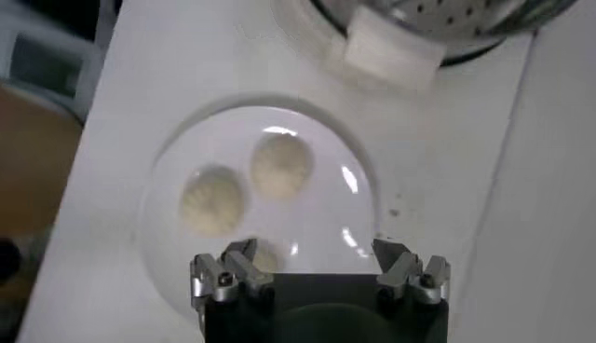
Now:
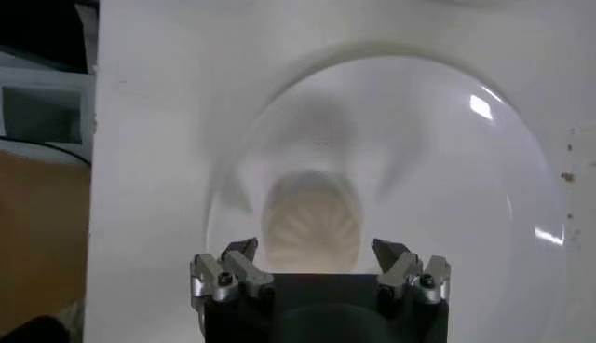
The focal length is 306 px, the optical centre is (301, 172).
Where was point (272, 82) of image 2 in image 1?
[212, 104]
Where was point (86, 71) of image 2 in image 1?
[93, 40]
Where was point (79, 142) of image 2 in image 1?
[72, 95]
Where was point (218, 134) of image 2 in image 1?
[168, 129]
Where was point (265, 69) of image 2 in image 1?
[210, 95]
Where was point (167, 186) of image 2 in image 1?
[126, 154]
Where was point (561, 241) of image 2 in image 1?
hidden
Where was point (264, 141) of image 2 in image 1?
[195, 141]
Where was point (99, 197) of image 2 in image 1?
[79, 150]
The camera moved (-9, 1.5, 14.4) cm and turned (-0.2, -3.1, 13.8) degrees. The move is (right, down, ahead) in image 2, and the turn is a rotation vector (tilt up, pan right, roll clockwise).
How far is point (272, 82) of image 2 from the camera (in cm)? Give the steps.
Same point in image 1: (212, 104)
Lens distortion: small
Corrected for the turn = (212, 104) rotated by (0.2, 3.1, -13.8) degrees = (216, 125)
Shift in x = 216 − 272 = -56 px
Pixels from centre = 216 − 301 = -85 px
Depth = (focal length × move right − pixels from centre × move ahead) ÷ shift = (306 × (-9) − (-85) × 14.4) ÷ (-56) = (-2754 − (-1224)) ÷ (-56) = -1530 ÷ (-56) = 27.3 cm
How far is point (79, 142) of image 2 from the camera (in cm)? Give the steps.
Same point in image 1: (72, 95)
Lens distortion: small
Corrected for the turn = (72, 95) rotated by (0.2, 3.1, -13.8) degrees = (85, 150)
Shift in y = 150 − 142 = 8 px, too small to triangulate
Depth ≈ 73.7 cm
